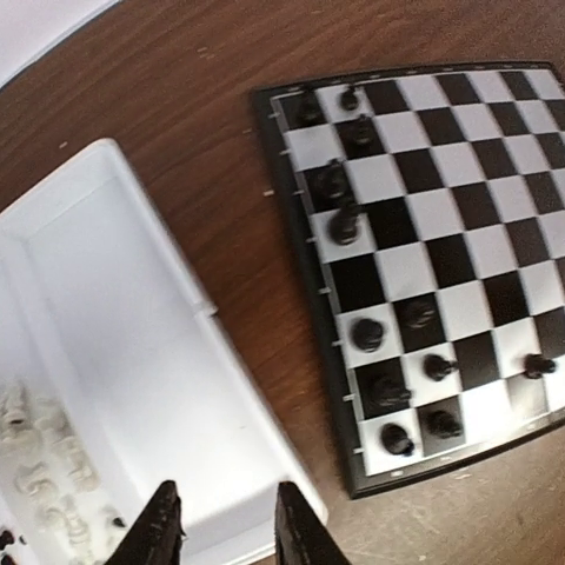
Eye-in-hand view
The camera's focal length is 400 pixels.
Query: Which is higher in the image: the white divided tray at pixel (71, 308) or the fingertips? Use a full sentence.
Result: In the image, the white divided tray at pixel (71, 308) appears higher than the fingertips.
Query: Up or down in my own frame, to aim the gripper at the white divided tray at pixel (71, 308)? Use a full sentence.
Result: In the gripper's own frame, the vertical direction toward the white divided tray at pixel (71, 308) is down.
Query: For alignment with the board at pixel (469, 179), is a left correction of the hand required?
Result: No
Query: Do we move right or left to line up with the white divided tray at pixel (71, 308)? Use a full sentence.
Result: The side of the gripper that the white divided tray at pixel (71, 308) is on is the left.
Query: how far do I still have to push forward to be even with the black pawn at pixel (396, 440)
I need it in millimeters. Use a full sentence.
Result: To be level with the black pawn at pixel (396, 440), the gripper must still advance 85 mm.
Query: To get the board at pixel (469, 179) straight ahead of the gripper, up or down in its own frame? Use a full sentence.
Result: In gripper coordinates, the vertical direction toward the board at pixel (469, 179) is up.
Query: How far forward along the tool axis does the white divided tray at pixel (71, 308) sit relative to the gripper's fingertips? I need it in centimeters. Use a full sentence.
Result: Along where the gripper points, the separation between its tips and the white divided tray at pixel (71, 308) is 17.2 cm.
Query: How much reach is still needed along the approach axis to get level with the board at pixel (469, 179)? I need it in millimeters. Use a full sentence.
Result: Ignoring sideways offset, the board at pixel (469, 179) is ahead of the fingertips along the gripper's pointing direction by 173 mm.
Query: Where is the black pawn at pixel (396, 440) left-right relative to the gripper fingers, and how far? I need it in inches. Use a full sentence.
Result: To line the gripper up with the black pawn at pixel (396, 440), it needs to move 3.7 in to the right.
